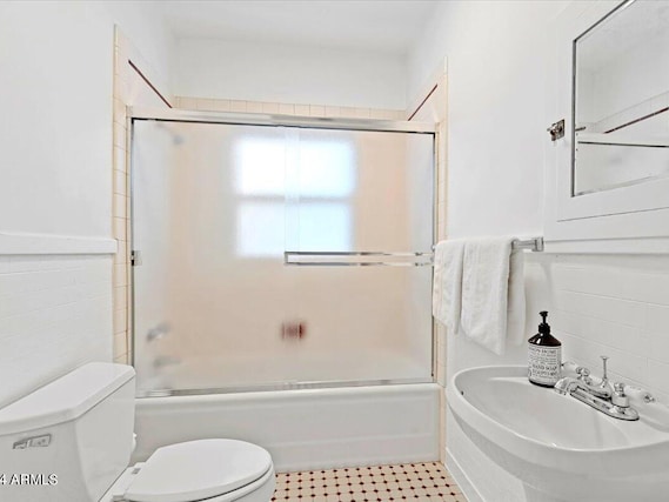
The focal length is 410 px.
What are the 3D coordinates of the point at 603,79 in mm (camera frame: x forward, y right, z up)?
(1076, 726, 463)

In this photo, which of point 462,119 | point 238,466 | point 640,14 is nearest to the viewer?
point 640,14

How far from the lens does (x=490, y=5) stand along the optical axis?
1.69m

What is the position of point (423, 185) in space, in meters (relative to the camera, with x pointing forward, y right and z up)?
(2.29, 0.51, 0.37)

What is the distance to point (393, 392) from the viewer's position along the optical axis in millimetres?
2212

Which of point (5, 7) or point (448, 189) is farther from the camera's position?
point (448, 189)

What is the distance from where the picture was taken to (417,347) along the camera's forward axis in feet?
7.53

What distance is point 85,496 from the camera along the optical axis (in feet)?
4.04

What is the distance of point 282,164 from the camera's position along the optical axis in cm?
217

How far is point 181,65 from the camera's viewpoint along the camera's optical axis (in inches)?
114

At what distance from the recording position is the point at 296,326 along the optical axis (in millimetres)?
2186

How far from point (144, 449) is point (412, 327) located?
4.94 ft

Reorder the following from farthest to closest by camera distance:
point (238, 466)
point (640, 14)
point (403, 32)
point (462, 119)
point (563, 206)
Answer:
point (403, 32) > point (462, 119) > point (238, 466) > point (563, 206) > point (640, 14)

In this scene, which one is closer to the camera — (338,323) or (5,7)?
(5,7)

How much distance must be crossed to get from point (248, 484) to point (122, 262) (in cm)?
122

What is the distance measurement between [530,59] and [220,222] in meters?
1.56

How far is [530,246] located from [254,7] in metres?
2.15

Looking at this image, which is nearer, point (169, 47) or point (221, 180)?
point (221, 180)

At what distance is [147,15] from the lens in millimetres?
2313

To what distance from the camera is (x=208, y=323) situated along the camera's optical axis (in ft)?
7.00

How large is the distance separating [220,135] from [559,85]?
62.0 inches

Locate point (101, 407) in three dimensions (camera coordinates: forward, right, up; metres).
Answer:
(1.33, -0.74, -0.50)

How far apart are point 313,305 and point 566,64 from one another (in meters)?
1.55
